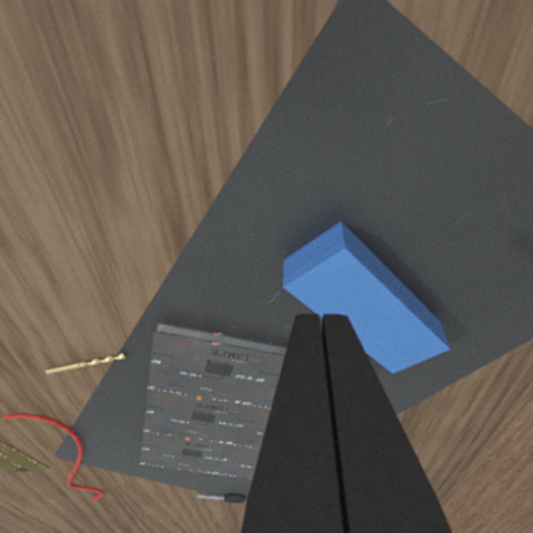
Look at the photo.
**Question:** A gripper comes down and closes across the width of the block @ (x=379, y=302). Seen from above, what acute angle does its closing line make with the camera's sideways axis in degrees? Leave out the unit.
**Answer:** 48

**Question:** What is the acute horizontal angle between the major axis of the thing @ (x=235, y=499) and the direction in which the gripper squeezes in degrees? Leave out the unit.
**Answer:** 8

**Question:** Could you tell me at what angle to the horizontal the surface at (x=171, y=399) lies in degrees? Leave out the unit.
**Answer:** 0

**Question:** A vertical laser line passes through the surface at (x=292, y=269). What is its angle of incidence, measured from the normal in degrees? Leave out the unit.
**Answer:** 90

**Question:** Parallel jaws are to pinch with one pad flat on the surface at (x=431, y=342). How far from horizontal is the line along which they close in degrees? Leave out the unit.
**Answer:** 89

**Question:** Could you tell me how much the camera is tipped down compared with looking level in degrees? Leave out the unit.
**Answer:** 48

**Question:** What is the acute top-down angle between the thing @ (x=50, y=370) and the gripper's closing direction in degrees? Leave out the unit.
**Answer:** 20

